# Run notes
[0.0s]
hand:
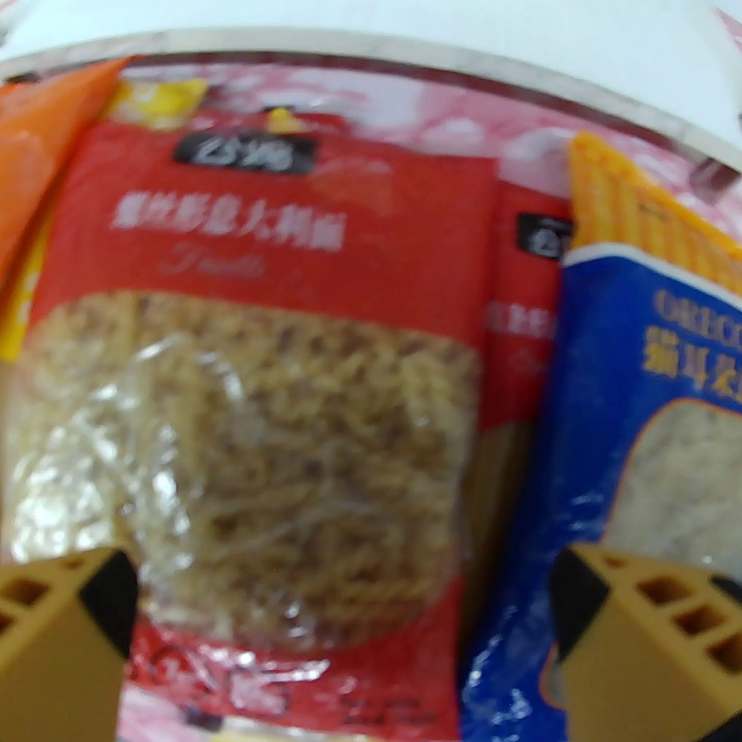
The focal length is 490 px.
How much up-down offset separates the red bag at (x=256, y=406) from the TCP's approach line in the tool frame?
up: 1.0cm
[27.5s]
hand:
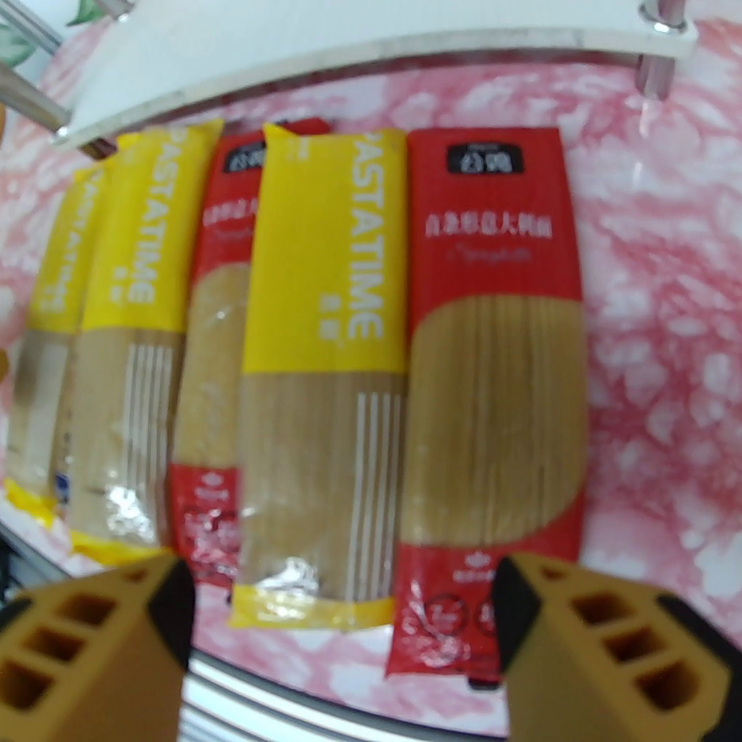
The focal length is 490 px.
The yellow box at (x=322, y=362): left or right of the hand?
left
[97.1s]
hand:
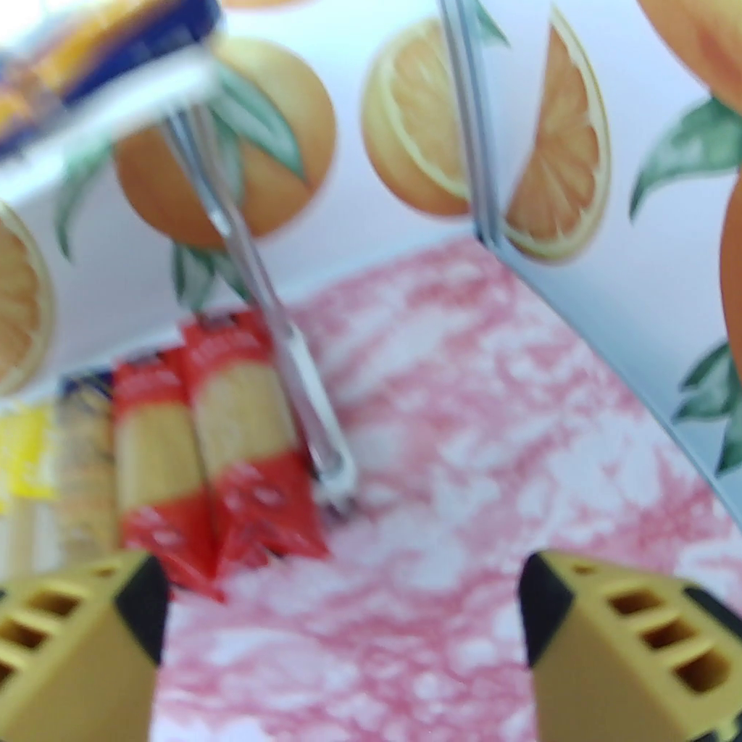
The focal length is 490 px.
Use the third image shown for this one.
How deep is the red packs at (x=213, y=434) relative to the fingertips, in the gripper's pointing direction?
22.5cm
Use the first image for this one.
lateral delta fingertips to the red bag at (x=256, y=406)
left: 2.6cm
